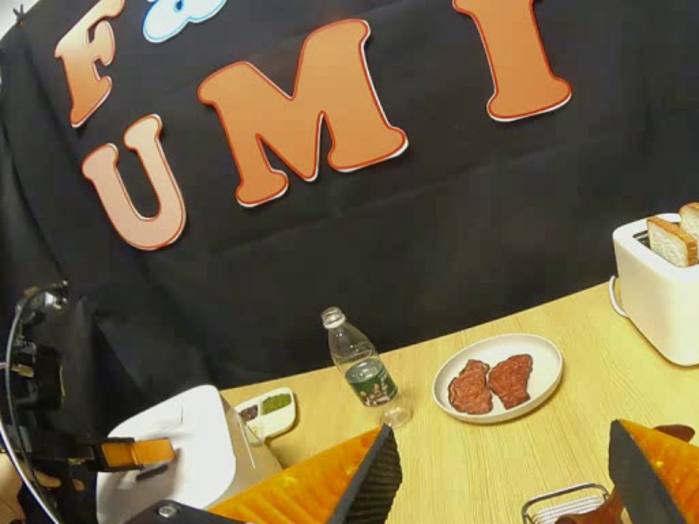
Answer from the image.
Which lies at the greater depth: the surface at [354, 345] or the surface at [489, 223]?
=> surface at [489, 223]
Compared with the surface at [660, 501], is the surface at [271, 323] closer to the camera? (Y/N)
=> N.
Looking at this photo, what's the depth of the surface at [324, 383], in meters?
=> 0.831
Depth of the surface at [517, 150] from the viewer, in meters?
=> 0.726
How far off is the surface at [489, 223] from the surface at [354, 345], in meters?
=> 0.389
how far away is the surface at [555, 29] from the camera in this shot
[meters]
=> 0.624
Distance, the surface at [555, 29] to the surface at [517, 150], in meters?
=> 0.277
